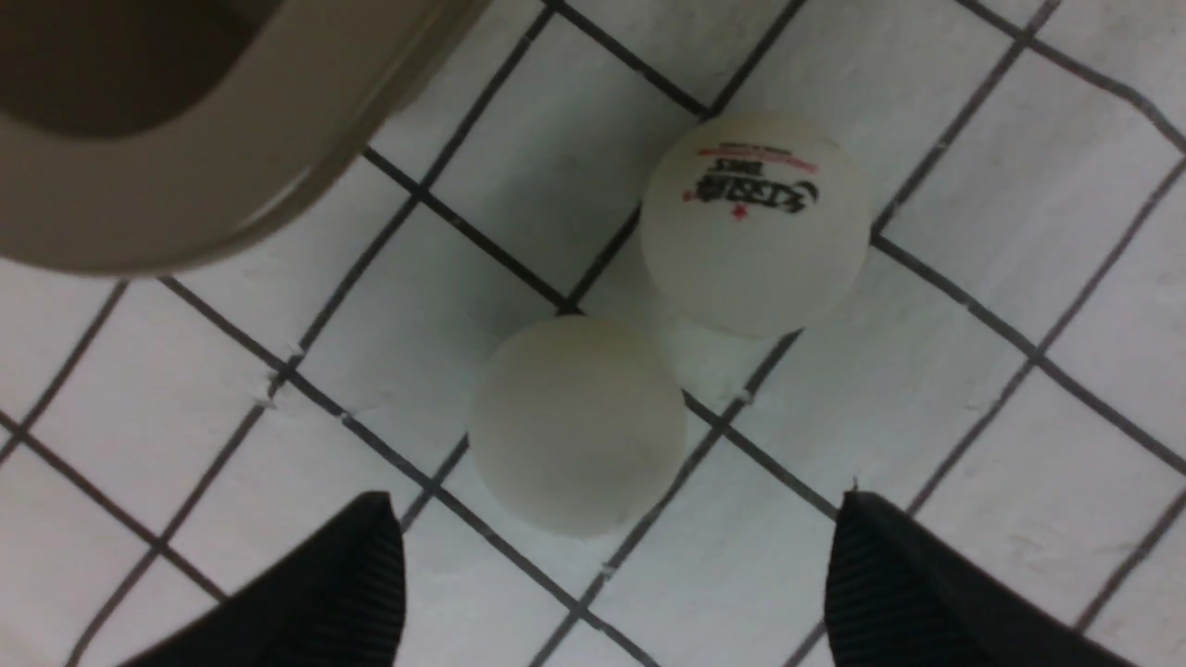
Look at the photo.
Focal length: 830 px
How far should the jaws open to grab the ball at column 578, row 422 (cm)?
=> around 3.9 cm
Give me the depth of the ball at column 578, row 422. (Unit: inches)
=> around 5.4 in
